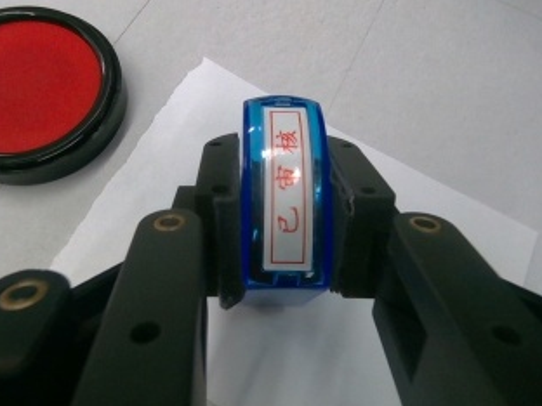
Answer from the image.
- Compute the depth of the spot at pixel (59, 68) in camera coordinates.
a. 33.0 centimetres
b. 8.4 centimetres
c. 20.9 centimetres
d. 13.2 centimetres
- d
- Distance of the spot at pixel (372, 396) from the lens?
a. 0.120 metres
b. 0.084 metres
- a
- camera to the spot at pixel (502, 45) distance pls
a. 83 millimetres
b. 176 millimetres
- b
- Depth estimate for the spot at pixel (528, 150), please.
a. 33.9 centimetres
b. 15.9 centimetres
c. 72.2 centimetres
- b
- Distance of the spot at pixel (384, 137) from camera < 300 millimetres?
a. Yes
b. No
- a
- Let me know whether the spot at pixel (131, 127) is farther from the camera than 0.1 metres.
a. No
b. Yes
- b
